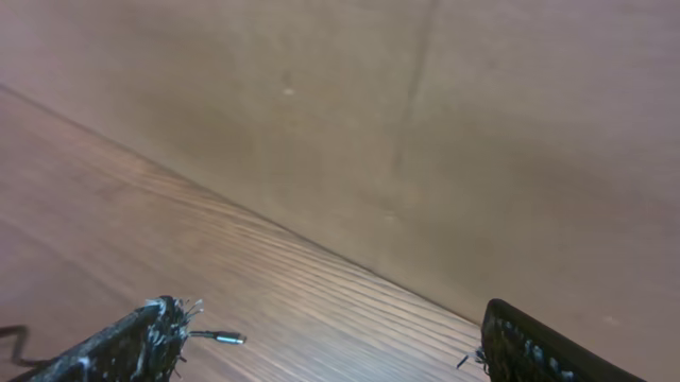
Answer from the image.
I want to know how far the point at (124,278) is from the camera. 40.9 cm
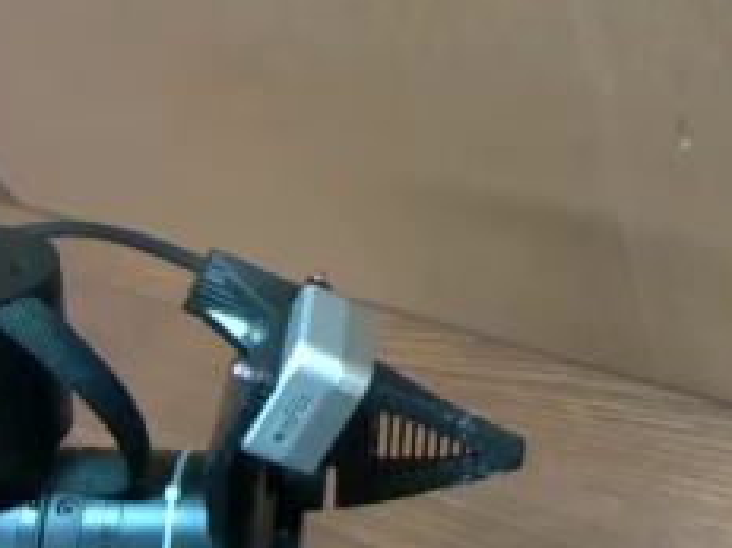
I want to know how far the point at (201,20) is from the camera. 62.6 cm
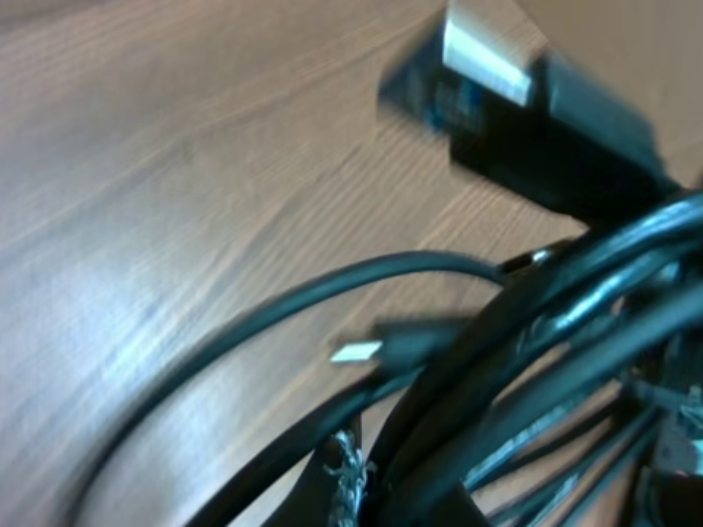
I want to know how far the point at (235,330) is from the camera. 40.2 cm
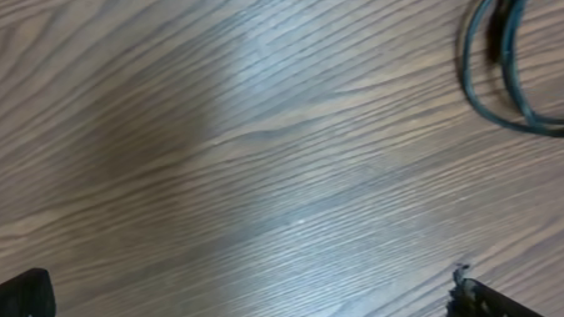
I want to know how far the point at (492,275) is from the camera. 34.7 cm
